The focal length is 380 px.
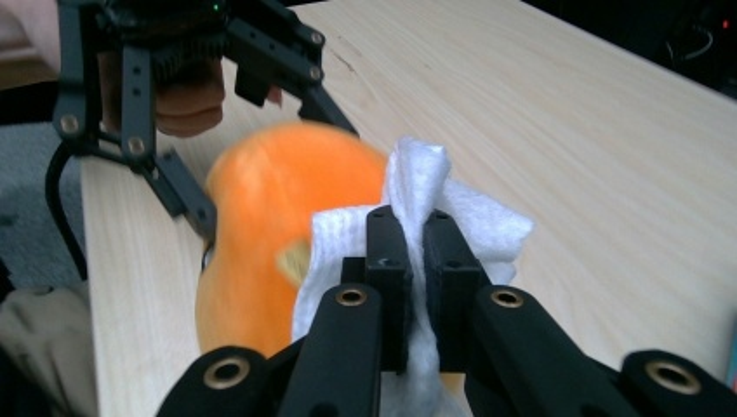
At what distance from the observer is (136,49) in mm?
160

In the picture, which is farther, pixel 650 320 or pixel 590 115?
pixel 590 115

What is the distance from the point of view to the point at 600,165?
31.9cm

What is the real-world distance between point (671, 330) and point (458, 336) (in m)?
0.219

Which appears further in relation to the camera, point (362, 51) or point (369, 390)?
point (362, 51)

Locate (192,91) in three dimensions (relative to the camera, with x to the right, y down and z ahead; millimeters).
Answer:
(-94, -62, 200)

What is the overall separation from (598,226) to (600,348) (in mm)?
97

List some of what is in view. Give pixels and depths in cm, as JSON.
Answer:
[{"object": "orange plush toy", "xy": [263, 198], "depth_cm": 11.6}, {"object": "crumpled white wipe", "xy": [470, 216], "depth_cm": 11.2}]

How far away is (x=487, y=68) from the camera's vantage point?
431 mm

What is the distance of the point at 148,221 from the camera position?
0.259 m

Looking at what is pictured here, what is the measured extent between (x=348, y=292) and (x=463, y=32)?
1.669 ft

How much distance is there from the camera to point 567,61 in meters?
0.450

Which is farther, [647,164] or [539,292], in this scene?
[647,164]

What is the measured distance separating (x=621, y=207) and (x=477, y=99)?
0.168 metres

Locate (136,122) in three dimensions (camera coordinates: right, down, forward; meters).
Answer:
(-0.092, -0.034, 0.149)

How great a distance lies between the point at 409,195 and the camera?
0.098 metres

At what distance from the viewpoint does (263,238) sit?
4.23 inches

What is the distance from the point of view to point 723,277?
9.68 inches
